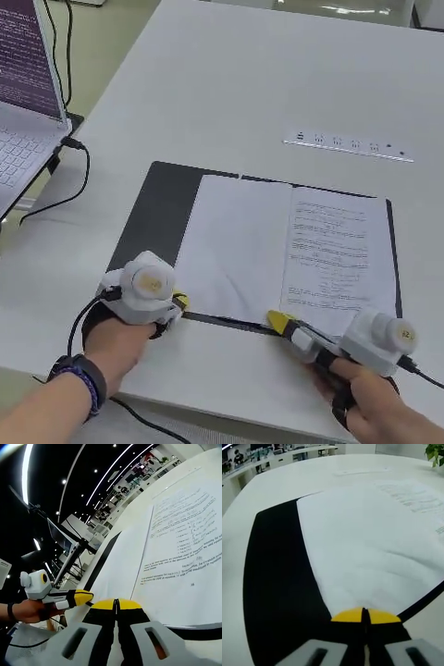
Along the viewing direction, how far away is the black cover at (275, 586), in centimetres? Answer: ~15 centimetres
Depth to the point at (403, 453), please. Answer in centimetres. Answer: ~200 centimetres
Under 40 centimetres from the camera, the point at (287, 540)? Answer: yes
